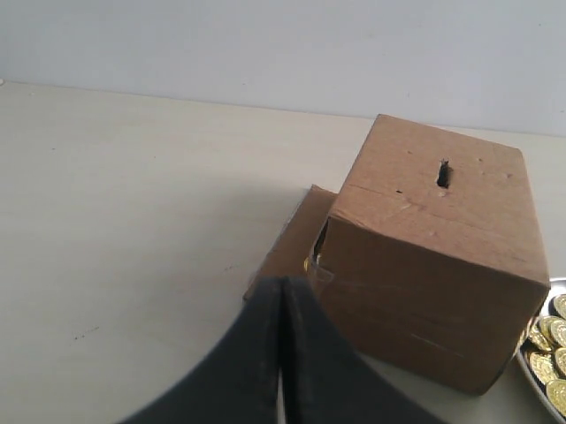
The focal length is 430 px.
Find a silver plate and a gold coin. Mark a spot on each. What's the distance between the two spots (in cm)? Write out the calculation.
Silver plate: pixel (557, 283), depth ≈ 41.2 cm
Gold coin: pixel (541, 361), depth ≈ 32.4 cm
Difference across the image ≈ 7.8 cm
Depth difference = 41.2 - 32.4 = 8.8 cm
Straight-line distance = √(difference across the image² + depth difference²) = √(7.8² + 8.8²) = 11.8 cm
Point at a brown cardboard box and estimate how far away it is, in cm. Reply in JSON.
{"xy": [431, 276], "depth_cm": 27.2}
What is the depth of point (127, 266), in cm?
37.5
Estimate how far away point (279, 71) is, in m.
0.652
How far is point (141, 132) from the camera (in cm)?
57.5
